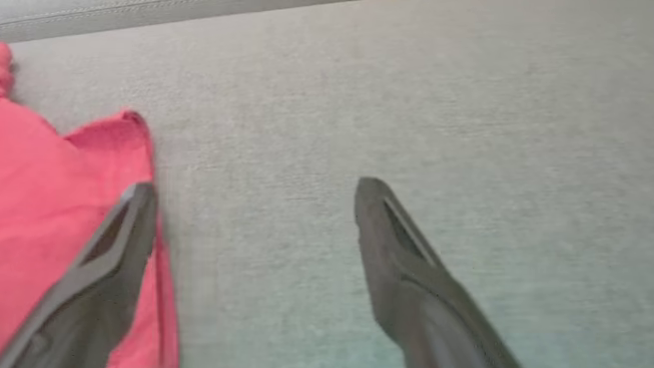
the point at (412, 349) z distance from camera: 8.2 cm
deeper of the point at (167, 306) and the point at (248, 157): the point at (248, 157)
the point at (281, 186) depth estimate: 19.5 cm
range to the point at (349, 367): 14.4 cm
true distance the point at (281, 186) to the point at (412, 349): 12.0 cm
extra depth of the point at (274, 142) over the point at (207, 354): 6.9 cm
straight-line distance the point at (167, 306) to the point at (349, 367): 5.8 cm
